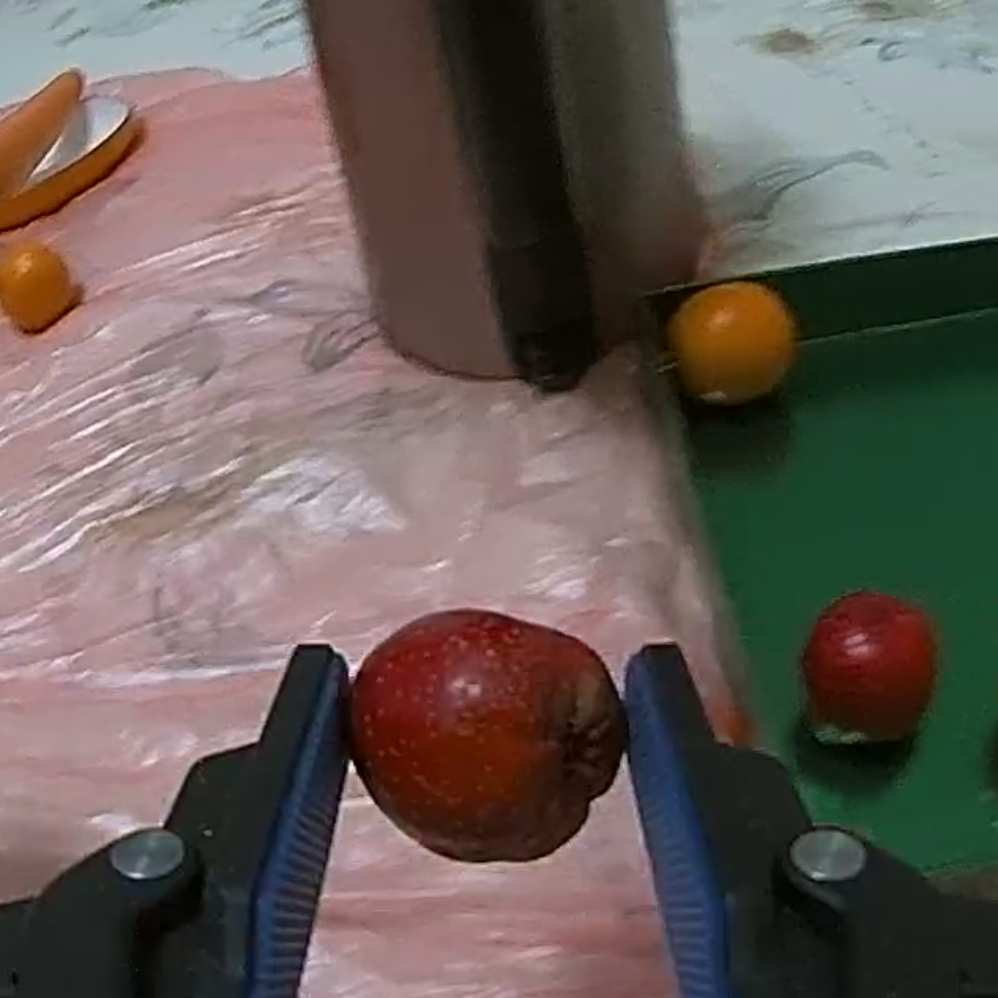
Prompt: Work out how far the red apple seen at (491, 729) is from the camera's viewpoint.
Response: ~10.1 cm.

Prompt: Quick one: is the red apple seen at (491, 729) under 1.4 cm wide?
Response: Nope.

